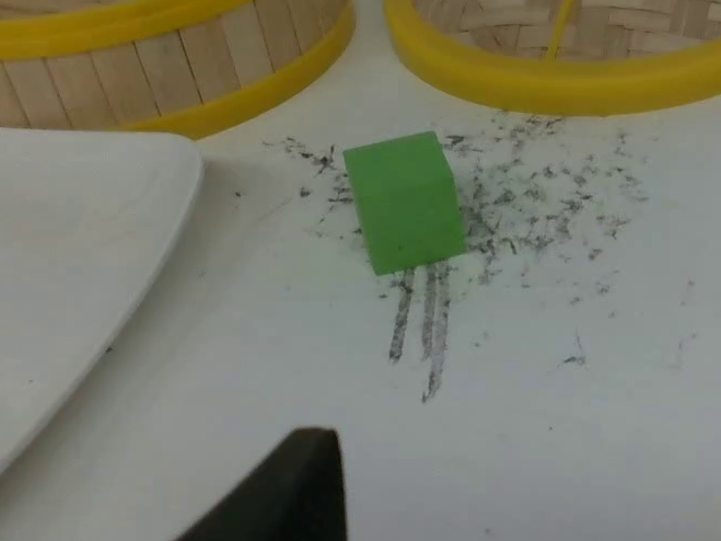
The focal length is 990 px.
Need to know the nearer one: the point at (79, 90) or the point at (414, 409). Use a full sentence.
Checking the point at (79, 90) against the point at (414, 409), the one with less depth is the point at (414, 409).

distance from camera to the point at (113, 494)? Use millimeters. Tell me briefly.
The point at (113, 494) lies at roughly 307mm from the camera.

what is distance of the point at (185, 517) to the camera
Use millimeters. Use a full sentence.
The camera sees the point at (185, 517) at a depth of 294mm.

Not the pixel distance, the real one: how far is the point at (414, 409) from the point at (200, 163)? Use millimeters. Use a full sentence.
As the crow flies, the point at (414, 409) to the point at (200, 163) is 140mm.

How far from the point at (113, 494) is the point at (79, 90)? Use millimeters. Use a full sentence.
distance from the point at (79, 90) to the point at (113, 494) is roughly 200mm

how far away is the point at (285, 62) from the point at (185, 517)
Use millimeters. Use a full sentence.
The distance from the point at (185, 517) to the point at (285, 62) is 240mm.

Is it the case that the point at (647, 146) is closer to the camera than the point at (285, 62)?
Yes.

